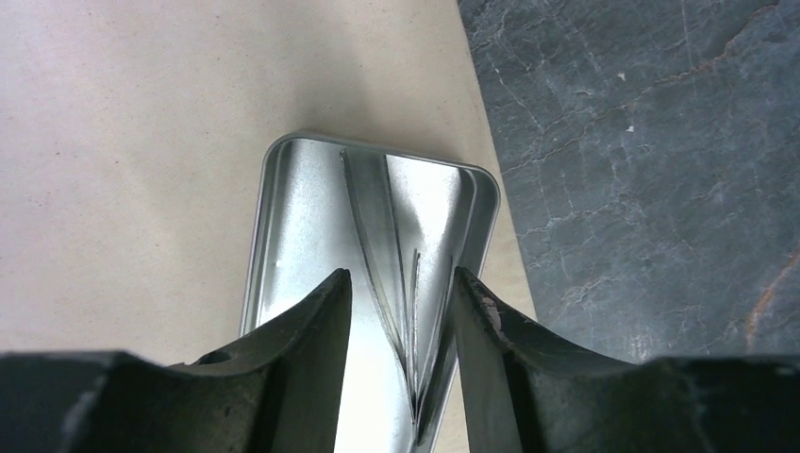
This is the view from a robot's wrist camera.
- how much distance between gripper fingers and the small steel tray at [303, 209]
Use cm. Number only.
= 5.4
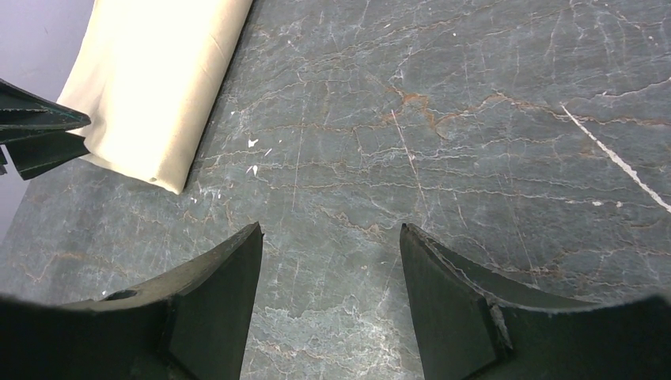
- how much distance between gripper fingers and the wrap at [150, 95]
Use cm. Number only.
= 26.4
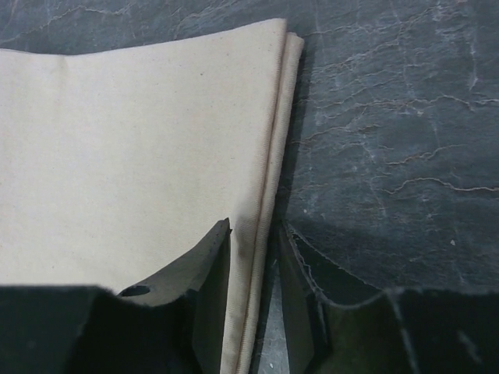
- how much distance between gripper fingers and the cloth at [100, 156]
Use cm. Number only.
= 12.3
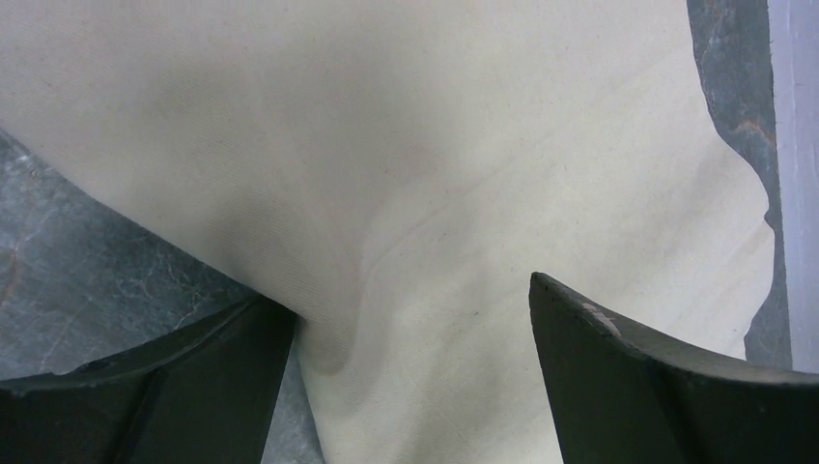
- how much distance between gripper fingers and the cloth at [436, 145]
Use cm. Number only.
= 5.6
